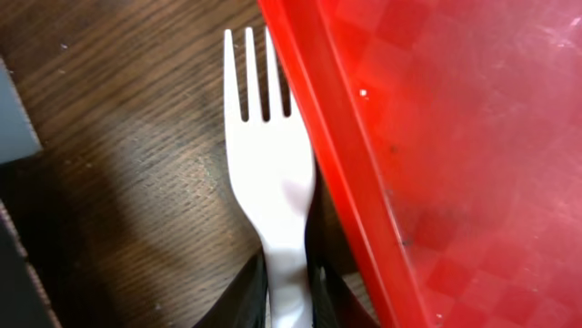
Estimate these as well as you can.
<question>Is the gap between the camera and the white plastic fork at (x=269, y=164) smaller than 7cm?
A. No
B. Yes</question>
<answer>A</answer>
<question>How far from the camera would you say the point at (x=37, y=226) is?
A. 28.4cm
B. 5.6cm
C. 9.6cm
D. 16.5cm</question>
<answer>C</answer>
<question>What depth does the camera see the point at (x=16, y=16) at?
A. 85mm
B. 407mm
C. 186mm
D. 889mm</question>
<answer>A</answer>
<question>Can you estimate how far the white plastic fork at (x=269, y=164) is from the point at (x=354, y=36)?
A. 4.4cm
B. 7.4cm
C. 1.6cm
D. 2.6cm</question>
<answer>A</answer>
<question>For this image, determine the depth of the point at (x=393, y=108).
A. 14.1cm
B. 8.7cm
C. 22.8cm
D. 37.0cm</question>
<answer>B</answer>
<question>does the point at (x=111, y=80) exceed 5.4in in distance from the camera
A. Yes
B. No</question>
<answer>B</answer>
